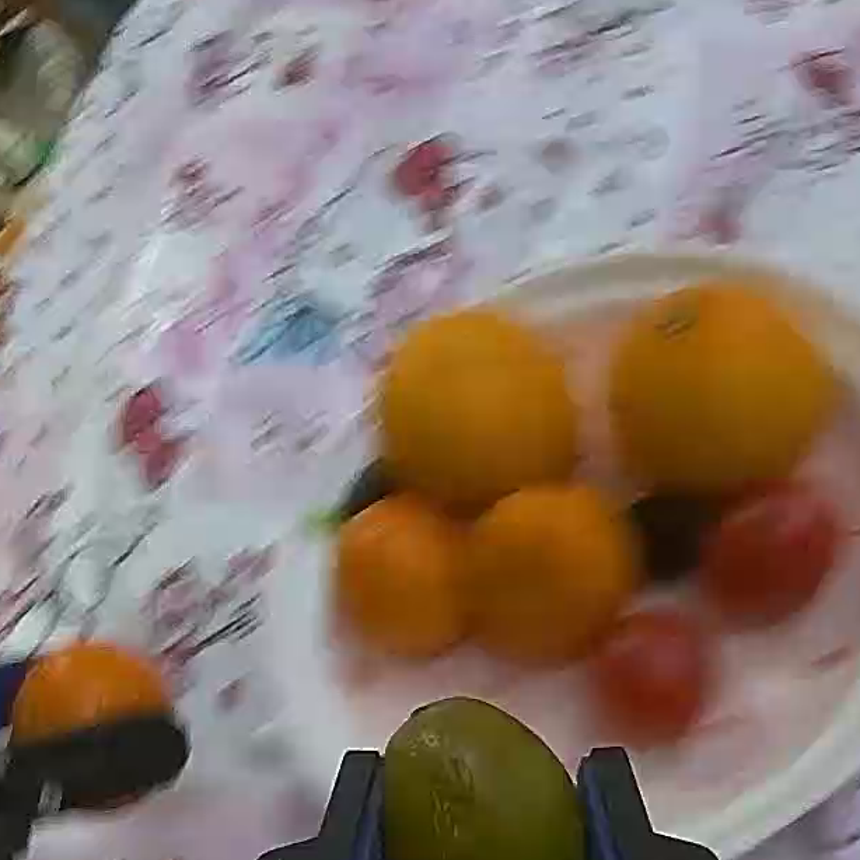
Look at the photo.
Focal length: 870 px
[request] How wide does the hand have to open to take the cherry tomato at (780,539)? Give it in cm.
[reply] 3.8
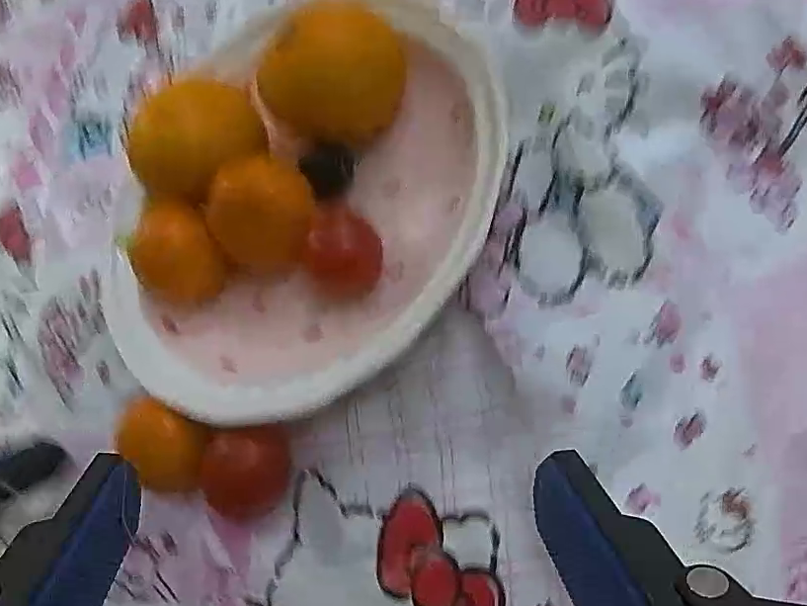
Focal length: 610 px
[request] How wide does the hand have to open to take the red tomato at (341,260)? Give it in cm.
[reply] 2.9
